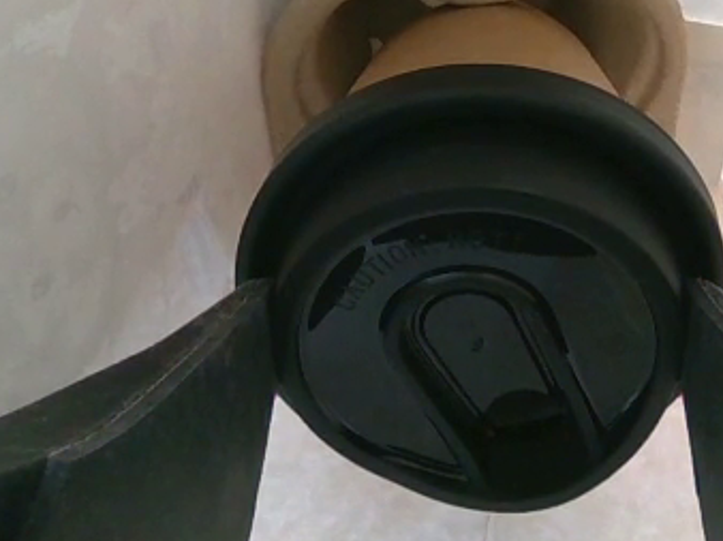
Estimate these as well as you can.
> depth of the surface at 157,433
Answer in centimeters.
9.8 cm
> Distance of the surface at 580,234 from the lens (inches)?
4.8 in
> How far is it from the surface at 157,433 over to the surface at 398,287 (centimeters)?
4.9 cm
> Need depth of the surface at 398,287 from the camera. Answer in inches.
5.3 in
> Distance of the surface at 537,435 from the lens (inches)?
5.8 in
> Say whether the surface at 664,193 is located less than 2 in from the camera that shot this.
no
